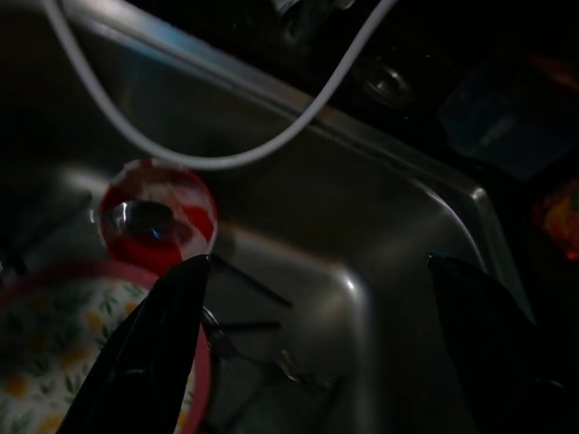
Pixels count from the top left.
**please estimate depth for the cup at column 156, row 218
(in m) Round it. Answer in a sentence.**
The depth is 0.41 m.

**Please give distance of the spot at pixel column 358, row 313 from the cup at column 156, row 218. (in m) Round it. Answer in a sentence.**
My estimate is 0.27 m.

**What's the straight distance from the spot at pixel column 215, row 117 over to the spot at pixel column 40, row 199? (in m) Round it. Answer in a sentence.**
I'd say 0.21 m.

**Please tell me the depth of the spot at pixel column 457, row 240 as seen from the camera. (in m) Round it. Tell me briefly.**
Roughly 0.38 m from the viewpoint.

